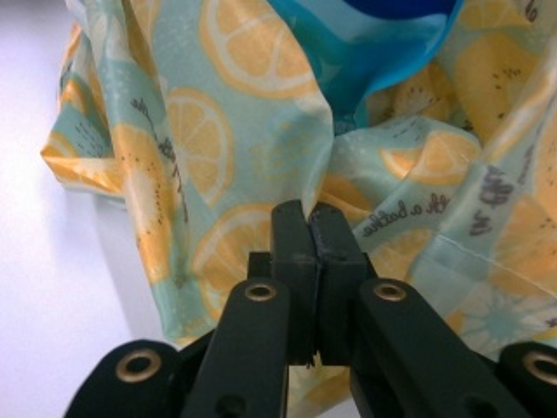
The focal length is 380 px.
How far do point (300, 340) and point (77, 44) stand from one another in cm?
15.5

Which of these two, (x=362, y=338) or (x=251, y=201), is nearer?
(x=362, y=338)

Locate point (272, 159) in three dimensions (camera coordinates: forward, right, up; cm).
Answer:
(9.5, -0.2, 1.3)

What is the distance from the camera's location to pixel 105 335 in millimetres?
134

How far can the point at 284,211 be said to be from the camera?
9.4 centimetres

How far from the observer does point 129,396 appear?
0.052 meters

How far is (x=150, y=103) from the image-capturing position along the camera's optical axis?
0.107 metres

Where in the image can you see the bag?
(251, 157)

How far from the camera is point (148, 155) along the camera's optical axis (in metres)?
0.107

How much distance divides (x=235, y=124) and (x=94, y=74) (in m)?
0.089

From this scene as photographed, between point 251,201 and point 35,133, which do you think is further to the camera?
point 35,133

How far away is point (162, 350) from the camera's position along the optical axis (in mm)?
60

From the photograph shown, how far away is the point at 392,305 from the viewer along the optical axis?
0.066 metres

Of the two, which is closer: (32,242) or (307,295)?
(307,295)

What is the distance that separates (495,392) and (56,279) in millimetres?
148

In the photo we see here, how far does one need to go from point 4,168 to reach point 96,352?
9.9 cm

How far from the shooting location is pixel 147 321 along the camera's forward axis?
136 millimetres

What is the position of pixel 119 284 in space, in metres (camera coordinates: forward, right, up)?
(0.143, -0.061, -0.029)
